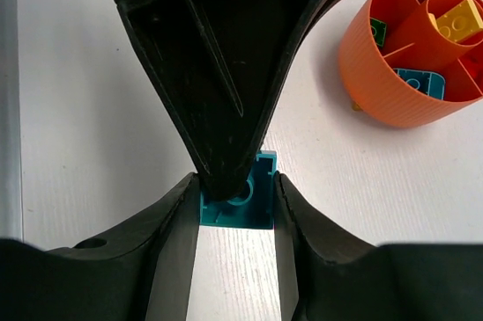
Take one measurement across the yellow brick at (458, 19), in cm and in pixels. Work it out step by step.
True span: about 3.2 cm
Edge pixels: (452, 8), (468, 38)
Span in pixels = sqrt((468 - 452)^2 + (38 - 8)^2) = 34 px
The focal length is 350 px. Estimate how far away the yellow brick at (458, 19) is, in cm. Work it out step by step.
Depth = focal length * true span / span in pixels = 350 * 3.2 / 34 = 32.9 cm
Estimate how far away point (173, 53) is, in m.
0.126
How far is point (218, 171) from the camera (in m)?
0.135
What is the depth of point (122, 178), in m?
0.329
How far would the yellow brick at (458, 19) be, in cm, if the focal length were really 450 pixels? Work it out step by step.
Depth = focal length * true span / span in pixels = 450 * 3.2 / 34 = 42.4 cm
